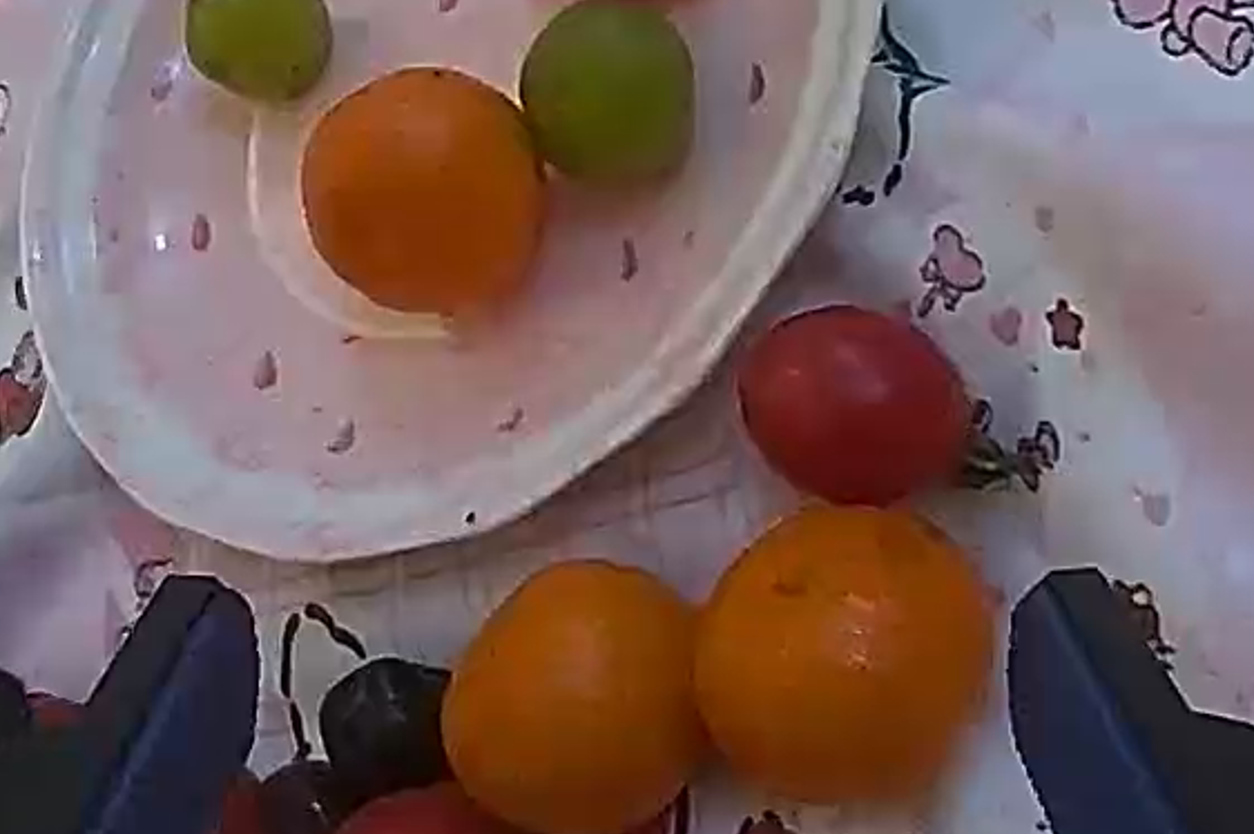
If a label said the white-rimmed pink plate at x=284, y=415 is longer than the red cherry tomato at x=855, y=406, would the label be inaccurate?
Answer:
No
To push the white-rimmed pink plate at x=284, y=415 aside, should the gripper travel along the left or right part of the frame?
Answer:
Left
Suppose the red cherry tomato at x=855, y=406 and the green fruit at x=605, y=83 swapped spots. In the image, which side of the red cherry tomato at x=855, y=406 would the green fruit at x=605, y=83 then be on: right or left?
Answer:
Right
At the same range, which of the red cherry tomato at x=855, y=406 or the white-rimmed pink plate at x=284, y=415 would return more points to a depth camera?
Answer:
The white-rimmed pink plate
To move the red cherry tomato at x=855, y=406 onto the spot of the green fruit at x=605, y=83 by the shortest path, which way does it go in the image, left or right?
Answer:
Left
